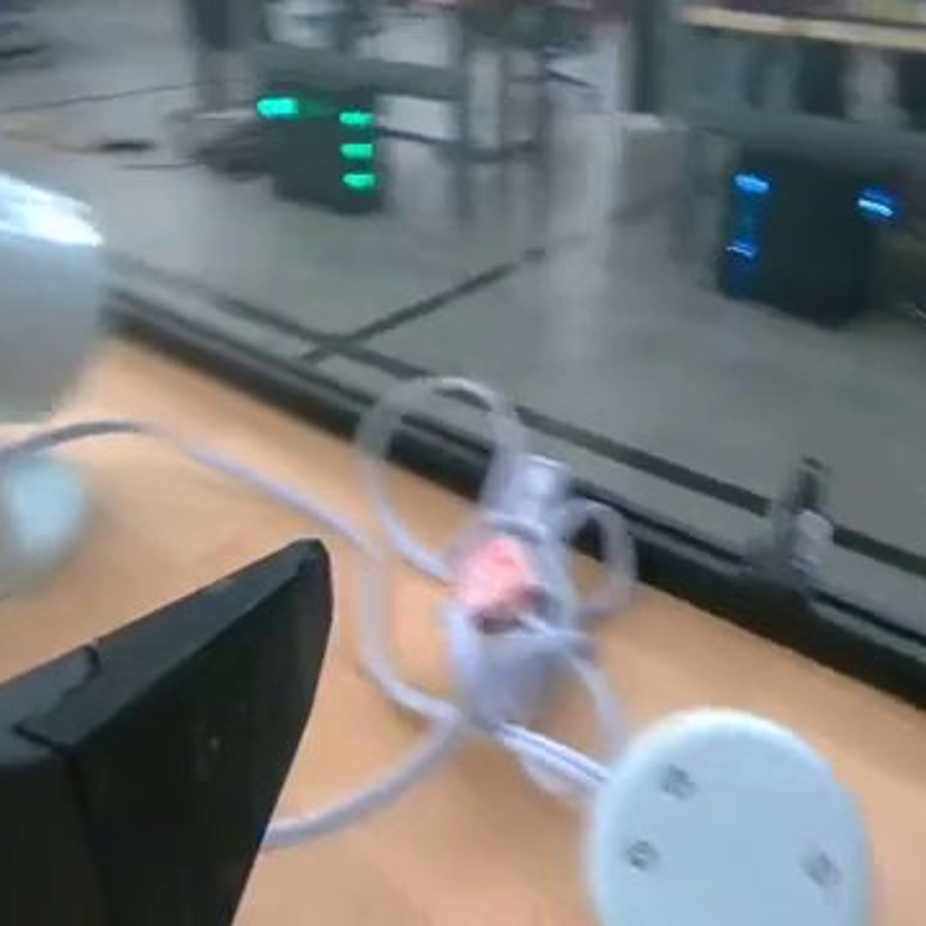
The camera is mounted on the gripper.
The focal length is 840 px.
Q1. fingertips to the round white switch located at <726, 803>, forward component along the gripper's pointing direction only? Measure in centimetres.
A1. 7.0

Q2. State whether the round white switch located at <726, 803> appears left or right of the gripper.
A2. right

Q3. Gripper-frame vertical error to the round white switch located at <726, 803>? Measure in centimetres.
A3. down: 9.7

